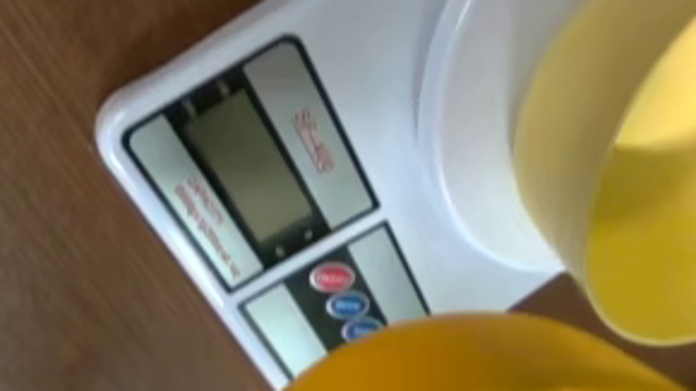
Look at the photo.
[INFO] larger camera distance the spot at pixel 186,37 or the spot at pixel 339,296: spot at pixel 339,296
[INFO] depth at the white scale at pixel 265,181 (metres): 0.23
[INFO] depth to the spot at pixel 450,274 (metres): 0.28
[INFO] distance from camera to the spot at pixel 171,97 (metres): 0.21
[INFO] far object the spot at pixel 73,305 vs the spot at pixel 85,29: spot at pixel 73,305
[INFO] depth reading for the spot at pixel 207,15 (metres): 0.22
[INFO] the white scale at pixel 265,181 to the spot at pixel 186,37 dist (metres): 0.05
